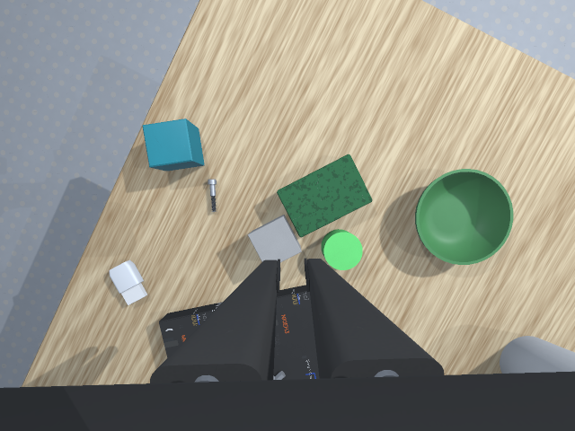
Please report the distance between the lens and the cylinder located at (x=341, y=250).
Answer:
303 mm
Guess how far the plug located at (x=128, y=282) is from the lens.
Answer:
322 mm
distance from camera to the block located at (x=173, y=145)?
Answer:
284 mm
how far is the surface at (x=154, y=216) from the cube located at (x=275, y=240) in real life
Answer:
148 mm
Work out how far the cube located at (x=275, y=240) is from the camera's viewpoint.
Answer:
290 mm
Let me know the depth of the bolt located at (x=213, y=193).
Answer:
322 mm
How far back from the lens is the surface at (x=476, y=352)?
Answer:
336 mm
